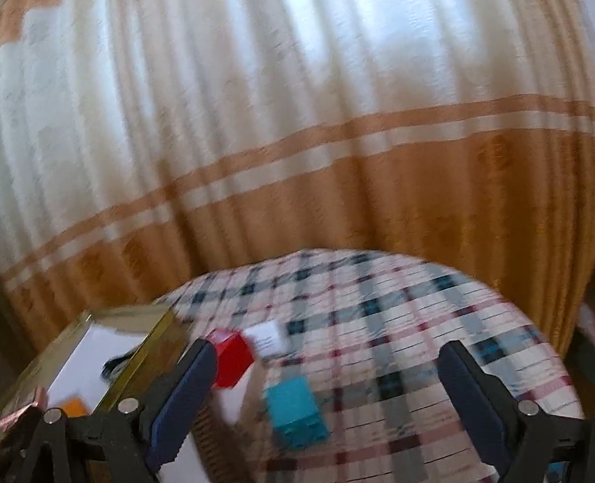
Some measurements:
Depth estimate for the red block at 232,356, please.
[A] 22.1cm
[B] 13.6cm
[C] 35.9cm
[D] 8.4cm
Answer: [A]
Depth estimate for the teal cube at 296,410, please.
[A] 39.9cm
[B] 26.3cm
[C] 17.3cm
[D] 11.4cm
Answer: [C]
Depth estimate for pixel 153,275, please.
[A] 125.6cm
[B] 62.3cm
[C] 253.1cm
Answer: [B]
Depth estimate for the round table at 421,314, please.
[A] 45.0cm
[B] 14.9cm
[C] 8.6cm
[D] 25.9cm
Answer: [D]
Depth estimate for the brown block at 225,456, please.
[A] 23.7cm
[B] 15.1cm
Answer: [B]
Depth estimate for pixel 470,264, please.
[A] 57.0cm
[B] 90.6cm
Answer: [A]
